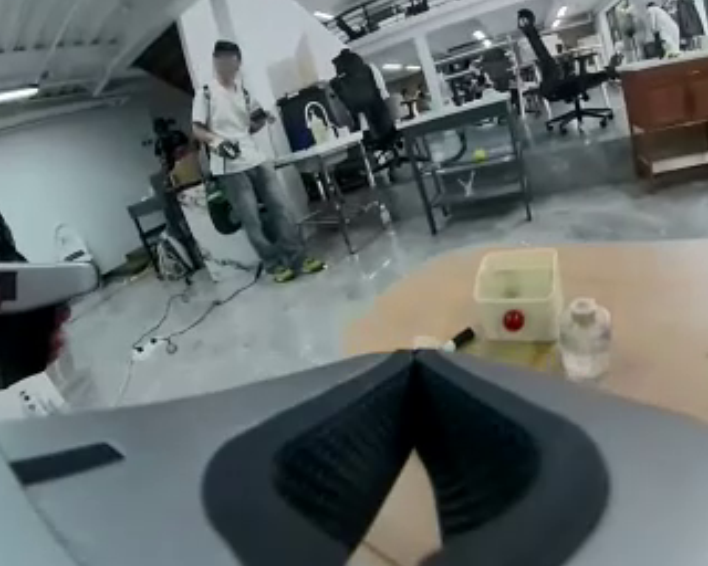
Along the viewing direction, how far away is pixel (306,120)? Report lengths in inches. The estimated depth of pixel (306,120) from the camera is 92.2in.
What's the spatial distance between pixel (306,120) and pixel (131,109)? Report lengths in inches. The direct distance between pixel (306,120) and pixel (131,109) works out to 165.3in.
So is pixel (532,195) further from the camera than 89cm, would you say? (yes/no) yes
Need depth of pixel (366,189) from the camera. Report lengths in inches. The distance from the camera to pixel (366,189) is 112.2in.
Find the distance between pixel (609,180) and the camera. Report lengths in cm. The camera sees pixel (609,180) at a depth of 175.5cm.
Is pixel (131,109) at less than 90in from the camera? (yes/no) no
